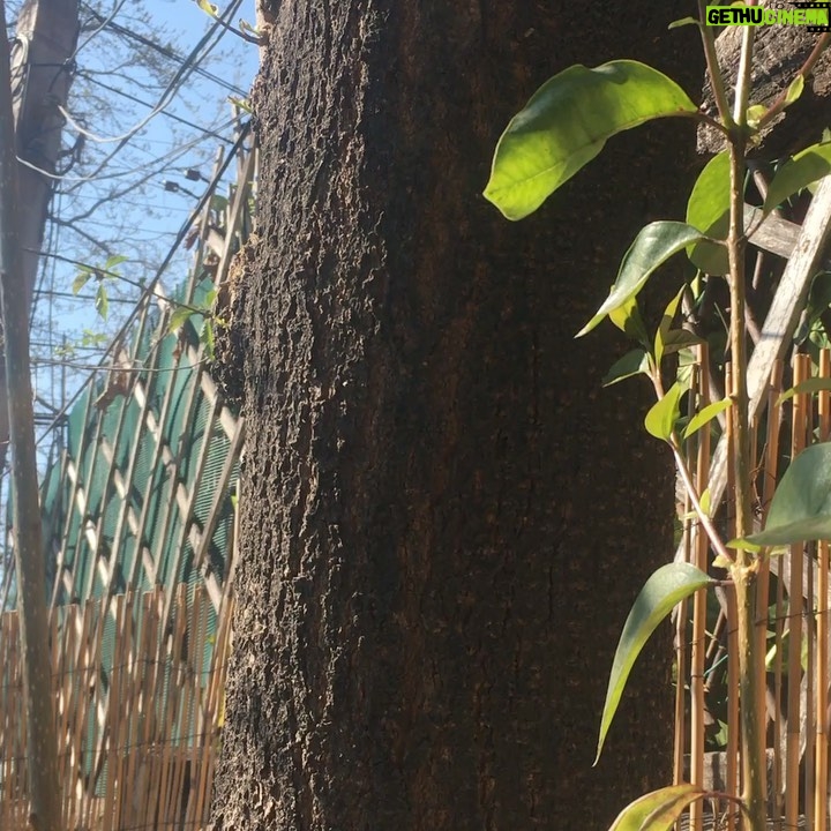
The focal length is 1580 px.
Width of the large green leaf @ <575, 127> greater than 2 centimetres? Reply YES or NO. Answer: YES.
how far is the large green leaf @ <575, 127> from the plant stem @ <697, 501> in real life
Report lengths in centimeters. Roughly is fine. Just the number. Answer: 20
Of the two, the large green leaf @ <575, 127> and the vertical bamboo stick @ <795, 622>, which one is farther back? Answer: vertical bamboo stick
